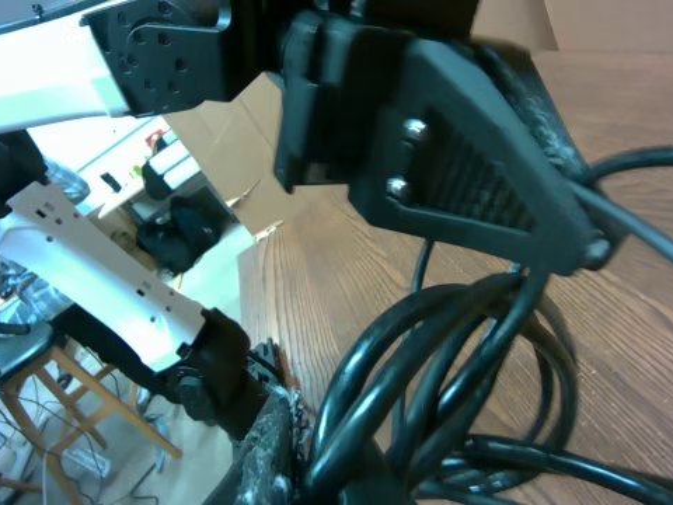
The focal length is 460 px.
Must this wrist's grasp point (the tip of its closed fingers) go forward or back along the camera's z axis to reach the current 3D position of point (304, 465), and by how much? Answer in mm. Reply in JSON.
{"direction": "back", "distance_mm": 30}

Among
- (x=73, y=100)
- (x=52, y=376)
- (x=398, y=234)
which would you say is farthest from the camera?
(x=52, y=376)

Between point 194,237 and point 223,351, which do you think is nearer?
point 223,351

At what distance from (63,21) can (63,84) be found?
0.033 m

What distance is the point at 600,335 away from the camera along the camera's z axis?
16.05 inches

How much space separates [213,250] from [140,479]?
7.255 ft

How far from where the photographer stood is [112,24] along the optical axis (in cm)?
22.1

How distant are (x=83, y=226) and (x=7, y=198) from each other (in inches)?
2.46

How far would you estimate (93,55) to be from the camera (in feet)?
0.771

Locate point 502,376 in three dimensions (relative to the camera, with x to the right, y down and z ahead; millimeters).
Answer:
(156, 117, 430)

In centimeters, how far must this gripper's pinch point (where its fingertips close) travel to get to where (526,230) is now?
7.8

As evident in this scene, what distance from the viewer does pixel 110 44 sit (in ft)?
0.749

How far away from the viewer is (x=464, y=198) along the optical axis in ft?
0.469

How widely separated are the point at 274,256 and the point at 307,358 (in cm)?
35.7

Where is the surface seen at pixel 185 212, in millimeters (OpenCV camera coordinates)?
(-1273, -337, 3799)

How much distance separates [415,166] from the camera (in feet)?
0.490

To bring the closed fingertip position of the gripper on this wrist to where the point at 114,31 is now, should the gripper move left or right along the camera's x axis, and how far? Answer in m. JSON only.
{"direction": "left", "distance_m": 0.109}

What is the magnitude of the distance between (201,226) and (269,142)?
10.082ft

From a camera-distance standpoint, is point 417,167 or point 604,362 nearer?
point 417,167

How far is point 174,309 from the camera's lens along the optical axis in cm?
43.1

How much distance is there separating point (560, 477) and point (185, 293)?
351.6 centimetres

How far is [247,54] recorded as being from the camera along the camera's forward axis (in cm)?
22.9

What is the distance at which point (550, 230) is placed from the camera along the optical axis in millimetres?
125

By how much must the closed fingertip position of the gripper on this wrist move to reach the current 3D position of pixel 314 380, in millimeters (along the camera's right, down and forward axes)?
(-25, 126, 472)

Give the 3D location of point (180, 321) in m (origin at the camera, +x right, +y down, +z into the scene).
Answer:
(-0.149, 0.066, 0.427)

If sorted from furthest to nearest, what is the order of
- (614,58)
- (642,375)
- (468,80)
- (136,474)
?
(136,474) > (614,58) > (642,375) > (468,80)

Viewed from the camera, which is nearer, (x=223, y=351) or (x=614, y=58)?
(x=223, y=351)
